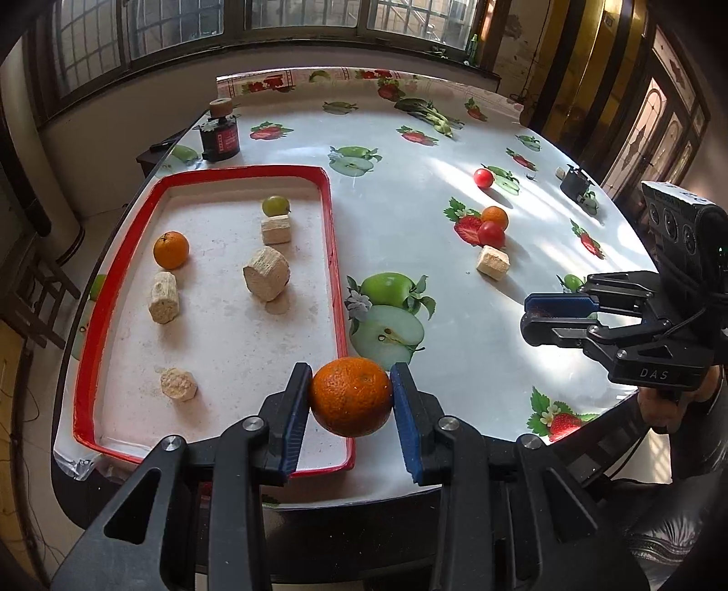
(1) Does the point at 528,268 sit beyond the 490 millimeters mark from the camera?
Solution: no
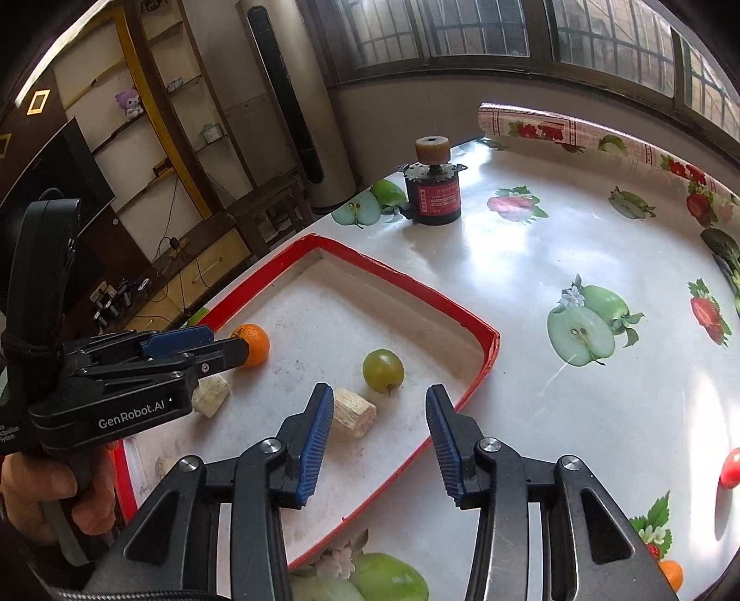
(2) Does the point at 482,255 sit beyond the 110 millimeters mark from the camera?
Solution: yes
